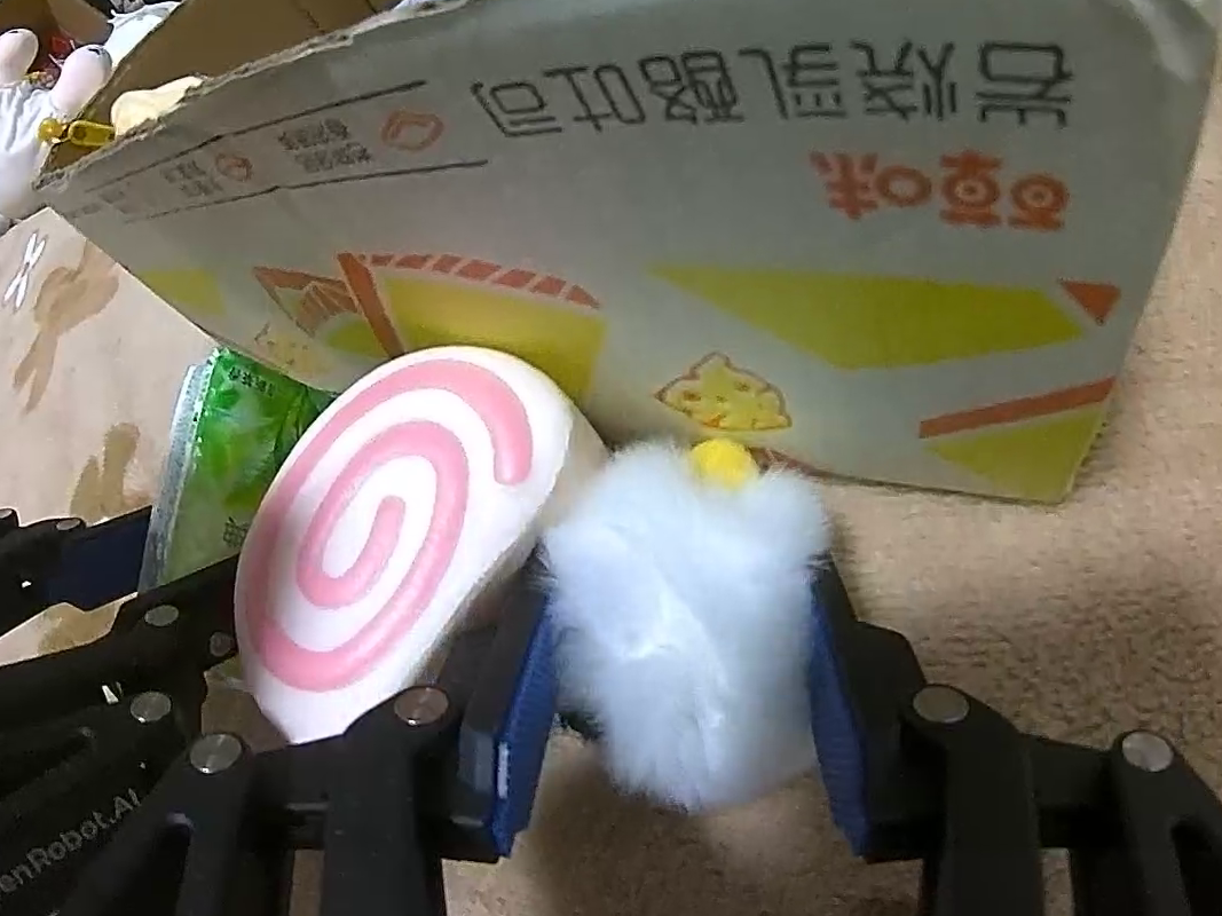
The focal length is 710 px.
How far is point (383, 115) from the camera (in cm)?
7.2
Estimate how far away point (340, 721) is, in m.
0.092
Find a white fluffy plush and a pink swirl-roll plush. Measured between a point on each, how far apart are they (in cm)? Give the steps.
White fluffy plush: pixel (679, 581), depth ≈ 9.5 cm
Pink swirl-roll plush: pixel (425, 488), depth ≈ 10.8 cm
Difference across the image ≈ 4.2 cm
Depth difference = 10.8 - 9.5 = 1.3 cm
Distance = sqrt(difference across the image^2 + depth difference^2) = sqrt(4.2^2 + 1.3^2) = 4.4 cm
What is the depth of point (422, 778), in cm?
6.7
